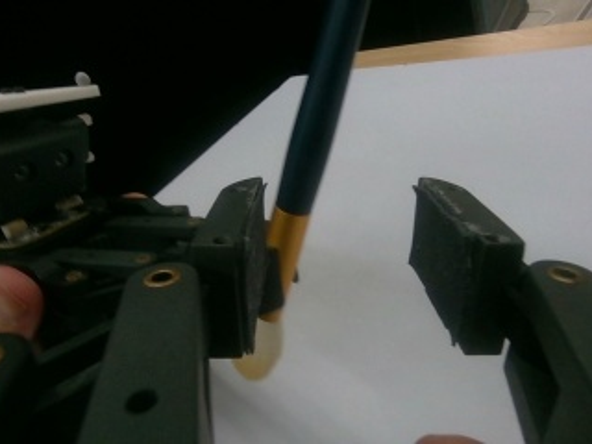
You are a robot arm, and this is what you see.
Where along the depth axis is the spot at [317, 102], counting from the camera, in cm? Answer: Roughly 10.5 cm from the viewpoint.
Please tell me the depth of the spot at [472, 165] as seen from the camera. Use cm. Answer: I'd estimate 29.6 cm.
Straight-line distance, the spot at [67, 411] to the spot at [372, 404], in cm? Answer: The distance is about 16.8 cm.
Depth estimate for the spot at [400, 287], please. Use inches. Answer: The spot at [400, 287] sits about 9.6 in away.
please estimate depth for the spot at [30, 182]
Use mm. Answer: About 175 mm from the camera.
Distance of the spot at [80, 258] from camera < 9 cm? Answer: No.
